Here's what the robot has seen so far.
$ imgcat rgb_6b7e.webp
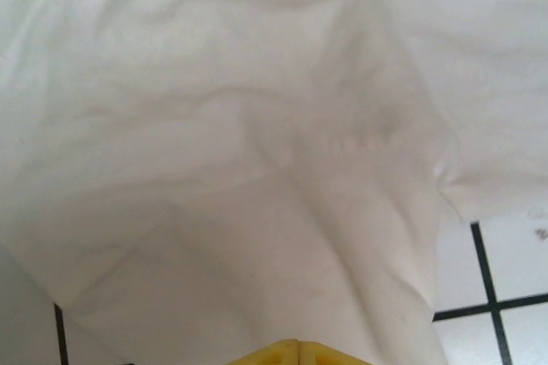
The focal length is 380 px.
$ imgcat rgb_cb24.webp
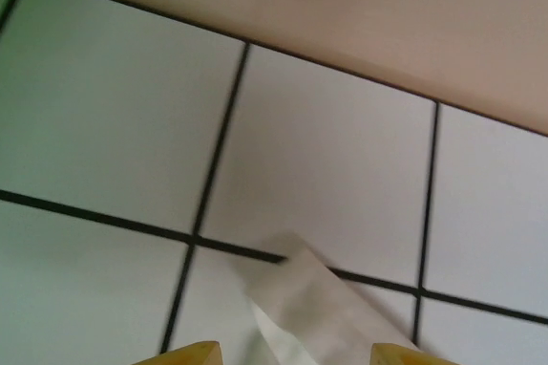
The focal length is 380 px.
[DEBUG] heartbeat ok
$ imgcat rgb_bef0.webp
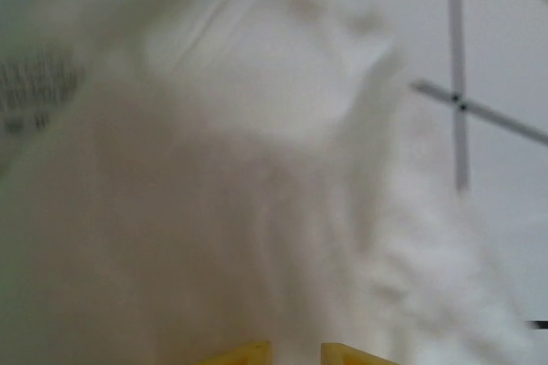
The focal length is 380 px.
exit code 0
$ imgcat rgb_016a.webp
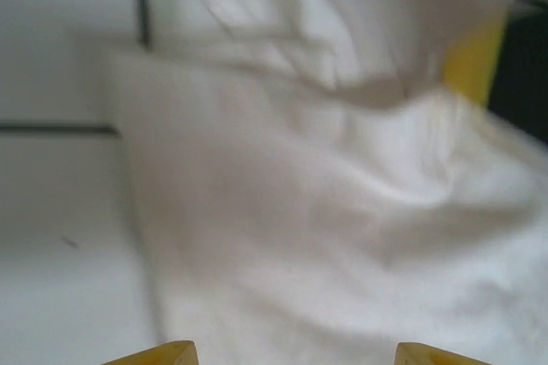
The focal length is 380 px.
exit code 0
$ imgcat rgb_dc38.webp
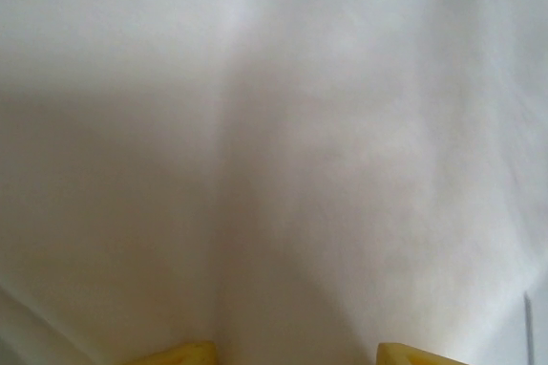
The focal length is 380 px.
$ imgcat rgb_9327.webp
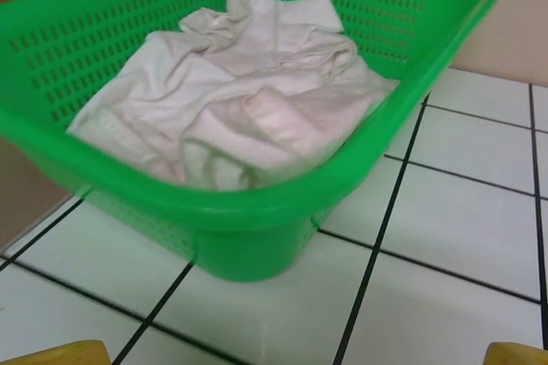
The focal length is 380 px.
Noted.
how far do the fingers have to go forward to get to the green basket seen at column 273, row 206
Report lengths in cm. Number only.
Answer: 4.5
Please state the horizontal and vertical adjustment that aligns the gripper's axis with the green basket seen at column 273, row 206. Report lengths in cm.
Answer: 0.7 left, then 2.2 up
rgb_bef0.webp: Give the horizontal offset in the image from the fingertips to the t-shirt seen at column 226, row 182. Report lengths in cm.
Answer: 2.1 left
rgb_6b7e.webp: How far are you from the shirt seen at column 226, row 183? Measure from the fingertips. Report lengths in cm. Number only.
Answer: 10.3
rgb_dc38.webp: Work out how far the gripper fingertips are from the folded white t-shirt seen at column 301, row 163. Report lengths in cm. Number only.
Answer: 6.2
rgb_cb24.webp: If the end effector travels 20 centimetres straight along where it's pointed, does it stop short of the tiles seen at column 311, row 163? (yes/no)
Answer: no
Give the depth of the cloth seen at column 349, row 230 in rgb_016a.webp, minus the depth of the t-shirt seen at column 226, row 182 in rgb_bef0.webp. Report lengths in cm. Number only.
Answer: 7.7
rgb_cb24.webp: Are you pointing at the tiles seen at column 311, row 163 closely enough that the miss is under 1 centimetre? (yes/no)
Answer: no
